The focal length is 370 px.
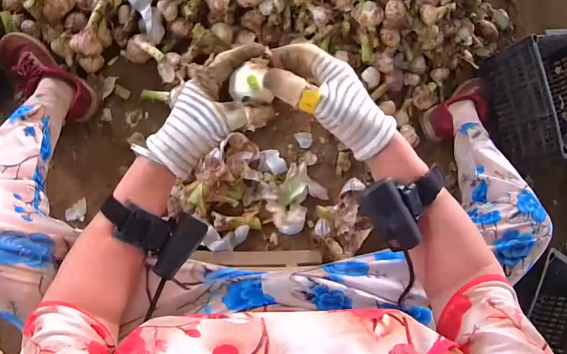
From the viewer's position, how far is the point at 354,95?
0.33 m

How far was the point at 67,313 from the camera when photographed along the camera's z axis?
255mm

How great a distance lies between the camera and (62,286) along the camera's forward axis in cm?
28.7

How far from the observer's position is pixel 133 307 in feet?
1.14

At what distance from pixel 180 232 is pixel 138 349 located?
13.9cm

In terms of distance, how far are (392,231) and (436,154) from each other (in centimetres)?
57.6

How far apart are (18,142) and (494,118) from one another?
0.93 metres

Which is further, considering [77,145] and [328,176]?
[328,176]

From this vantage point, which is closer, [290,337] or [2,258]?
[290,337]

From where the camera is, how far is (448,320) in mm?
305

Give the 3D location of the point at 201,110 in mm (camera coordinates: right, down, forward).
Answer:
(-75, -61, 325)

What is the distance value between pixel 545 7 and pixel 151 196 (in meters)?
1.16

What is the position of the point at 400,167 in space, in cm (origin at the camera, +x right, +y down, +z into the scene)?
(11.2, -0.6, 33.9)

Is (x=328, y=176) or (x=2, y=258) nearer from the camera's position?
(x=2, y=258)

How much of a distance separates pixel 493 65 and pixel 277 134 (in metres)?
0.54

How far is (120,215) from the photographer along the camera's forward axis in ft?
1.02

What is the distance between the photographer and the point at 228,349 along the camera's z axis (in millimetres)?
234

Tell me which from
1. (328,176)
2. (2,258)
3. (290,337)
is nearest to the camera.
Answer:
(290,337)

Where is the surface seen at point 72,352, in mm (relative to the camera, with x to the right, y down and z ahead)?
(-146, 140, 215)

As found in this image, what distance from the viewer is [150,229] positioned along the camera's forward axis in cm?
32.4

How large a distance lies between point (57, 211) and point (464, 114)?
2.747ft

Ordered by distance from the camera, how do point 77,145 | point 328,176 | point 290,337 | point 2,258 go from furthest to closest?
point 328,176
point 77,145
point 2,258
point 290,337

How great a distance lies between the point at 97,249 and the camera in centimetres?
29.8
